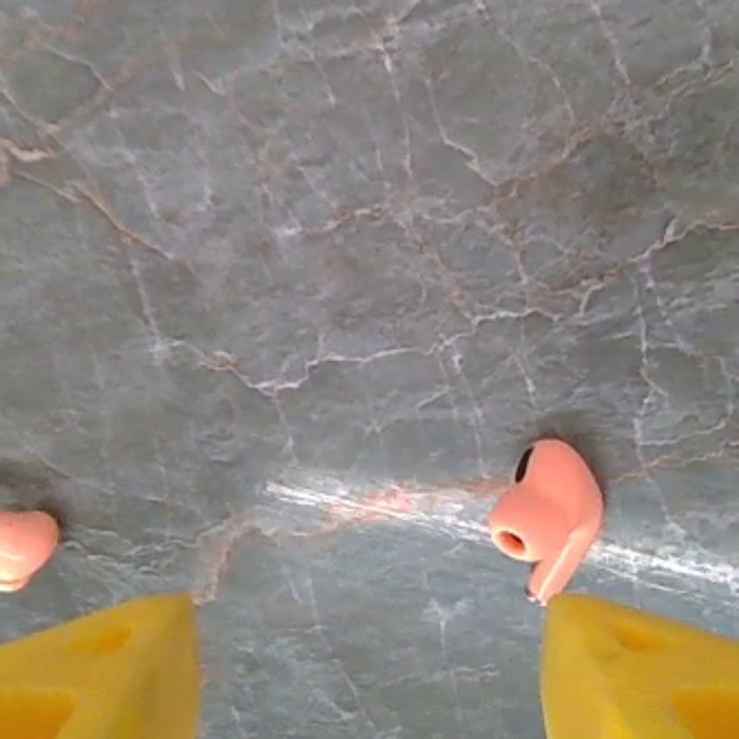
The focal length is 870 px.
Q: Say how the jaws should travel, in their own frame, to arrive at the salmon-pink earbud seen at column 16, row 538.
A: Left by 7.8 cm, down by 5.7 cm and forward by 8.1 cm
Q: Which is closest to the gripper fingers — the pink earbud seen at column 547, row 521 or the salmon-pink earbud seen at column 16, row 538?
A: The pink earbud
